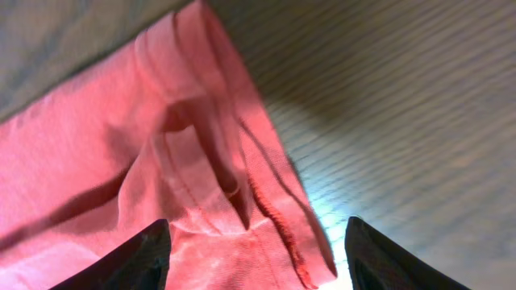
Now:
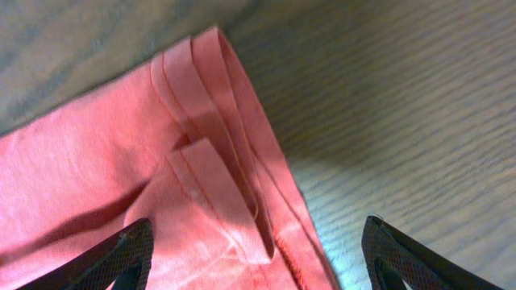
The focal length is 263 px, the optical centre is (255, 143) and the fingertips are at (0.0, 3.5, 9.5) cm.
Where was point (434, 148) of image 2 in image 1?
[438, 94]
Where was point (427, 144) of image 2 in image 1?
[431, 89]
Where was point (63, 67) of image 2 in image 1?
[52, 32]
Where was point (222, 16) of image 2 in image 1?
out of view
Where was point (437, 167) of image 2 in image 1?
[441, 113]
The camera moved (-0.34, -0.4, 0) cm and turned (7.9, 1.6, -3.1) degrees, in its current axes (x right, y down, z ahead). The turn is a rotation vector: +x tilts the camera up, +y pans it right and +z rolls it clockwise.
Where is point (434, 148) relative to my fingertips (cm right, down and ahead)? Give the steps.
Same point in image 1: (438, 94)
Lens distortion: small
Without the rotation = (438, 94) rotated by (-7.9, -1.6, 3.1) degrees = (426, 141)
Shift in x = 426 - 434 = -8 px, too small to triangulate
Depth by eye ~ 12.3 cm
Right of the camera = (x - centre x) * depth / focal length = (434 - 255) * 12.3 / 263 = 8.4 cm
Down from the camera = (y - centre y) * depth / focal length = (148 - 143) * 12.3 / 263 = 0.2 cm
Offset = (right, down, depth) - fingertips = (8.4, 0.2, 12.3) - (0.0, 3.5, 9.5) = (8.4, -3.3, 2.8) cm
Between the fingers? no
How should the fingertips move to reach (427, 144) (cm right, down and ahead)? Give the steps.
Same point in image 1: (431, 89)
Lens distortion: small
Without the rotation = (431, 89) rotated by (-7.9, -1.6, 3.1) degrees = (419, 136)
Shift in x = 419 - 427 = -8 px, too small to triangulate
Depth by eye ~ 12.3 cm
Right of the camera ~ 8.2 cm
Down from the camera ~ 0.0 cm
Offset = (right, down, depth) - fingertips = (8.2, 0.0, 12.3) - (0.0, 3.5, 9.5) = (8.2, -3.5, 2.8) cm
Between the fingers? no
